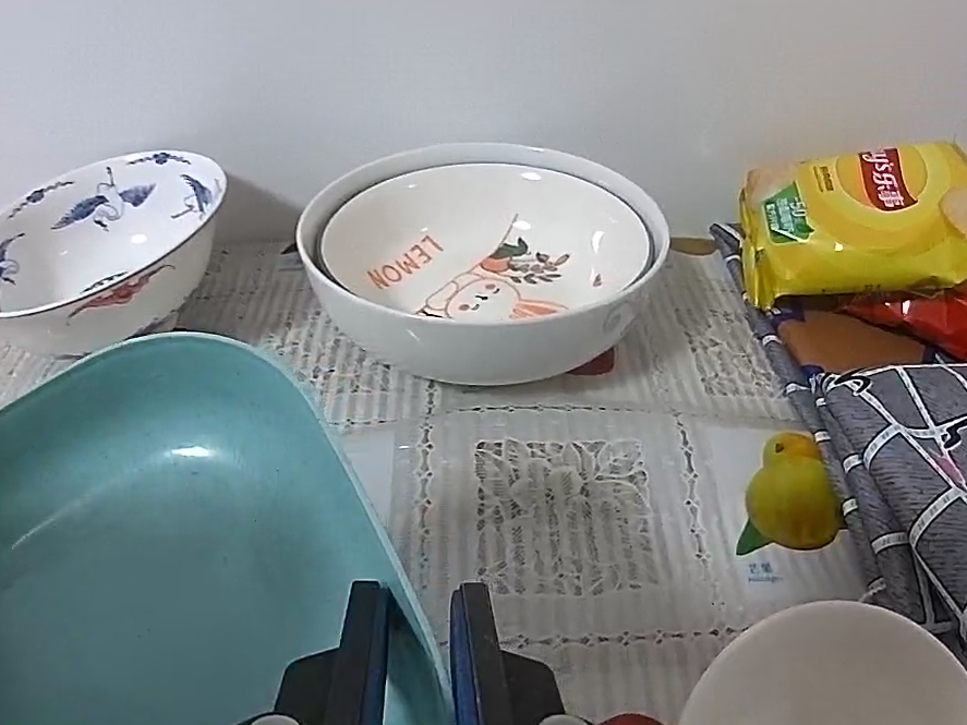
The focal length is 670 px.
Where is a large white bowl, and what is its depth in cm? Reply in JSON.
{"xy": [461, 352], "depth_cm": 29.6}
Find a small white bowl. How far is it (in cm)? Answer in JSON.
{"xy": [468, 243], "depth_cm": 41.3}
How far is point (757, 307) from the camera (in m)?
0.372
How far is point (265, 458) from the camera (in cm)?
14.9
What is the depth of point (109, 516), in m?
0.157
